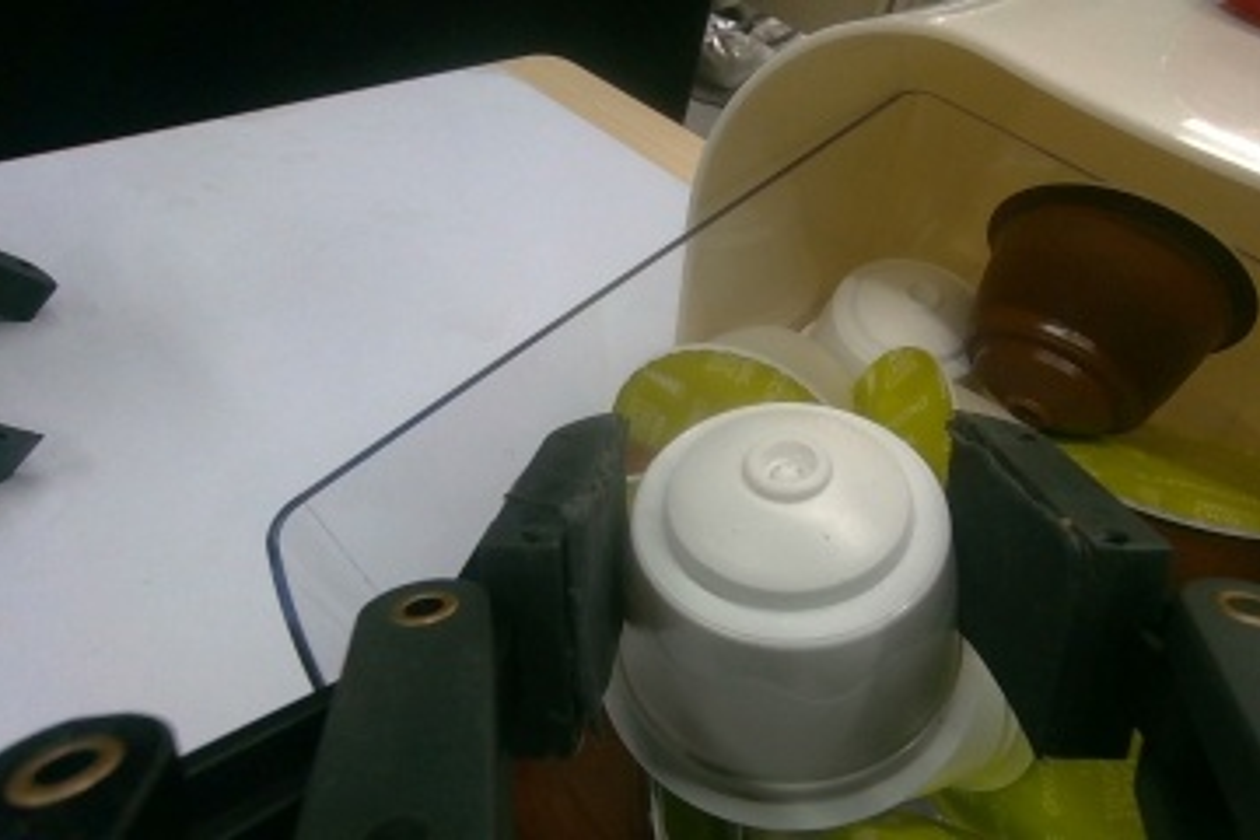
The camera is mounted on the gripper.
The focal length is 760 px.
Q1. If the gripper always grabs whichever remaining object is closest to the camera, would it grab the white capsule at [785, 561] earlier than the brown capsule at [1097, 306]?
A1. yes

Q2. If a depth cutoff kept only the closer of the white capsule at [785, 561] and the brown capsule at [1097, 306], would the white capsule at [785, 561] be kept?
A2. yes

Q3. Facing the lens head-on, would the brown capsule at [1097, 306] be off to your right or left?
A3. left

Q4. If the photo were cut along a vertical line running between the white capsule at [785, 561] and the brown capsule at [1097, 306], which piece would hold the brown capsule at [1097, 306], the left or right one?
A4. right

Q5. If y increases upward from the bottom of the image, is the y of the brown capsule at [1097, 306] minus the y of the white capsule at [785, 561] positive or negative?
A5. positive

